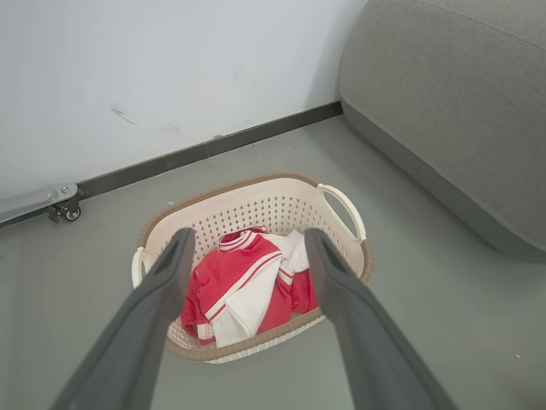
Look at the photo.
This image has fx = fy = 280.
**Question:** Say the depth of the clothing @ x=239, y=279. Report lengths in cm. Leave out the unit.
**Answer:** 41.5

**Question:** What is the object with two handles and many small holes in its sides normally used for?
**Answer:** It is normally used for holding and carrying things such as laundry.

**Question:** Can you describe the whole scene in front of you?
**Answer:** A cream basket with a tan rim sits on a grey floor between my two gripper fingers, with red and white clothing inside it. Behind it is a pale wall with a dark baseboard, and a large grey padded piece of furniture stands at the upper right. At the left edge there is part of a grey metal leg with a small black caster wheel.

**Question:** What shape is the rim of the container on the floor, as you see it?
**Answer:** A rounded oval

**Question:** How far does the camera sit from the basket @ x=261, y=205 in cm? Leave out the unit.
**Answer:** 48.4

